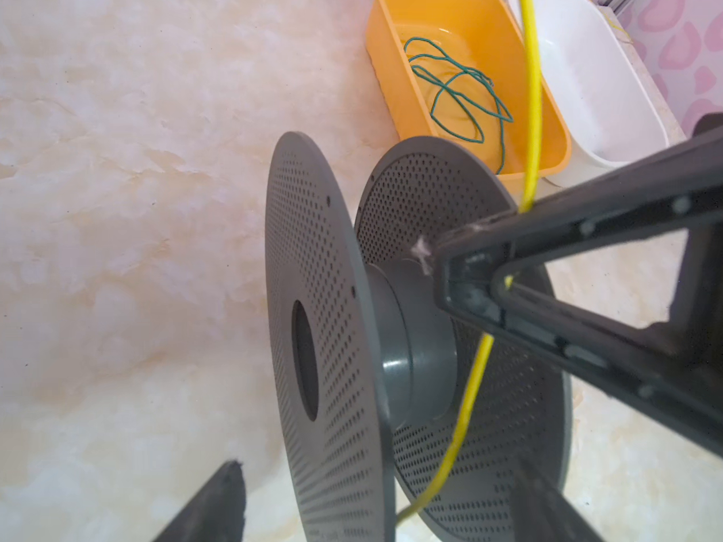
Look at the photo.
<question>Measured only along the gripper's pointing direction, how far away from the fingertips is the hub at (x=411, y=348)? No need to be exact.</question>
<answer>About 7 centimeters along the axis.</answer>
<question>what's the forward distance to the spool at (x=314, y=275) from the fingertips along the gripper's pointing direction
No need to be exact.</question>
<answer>Approximately 7 centimeters.</answer>
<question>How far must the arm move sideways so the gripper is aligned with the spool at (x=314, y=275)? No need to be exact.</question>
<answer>Roughly 2 centimeters left for the spool at (x=314, y=275).</answer>
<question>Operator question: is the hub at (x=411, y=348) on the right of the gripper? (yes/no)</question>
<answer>yes</answer>
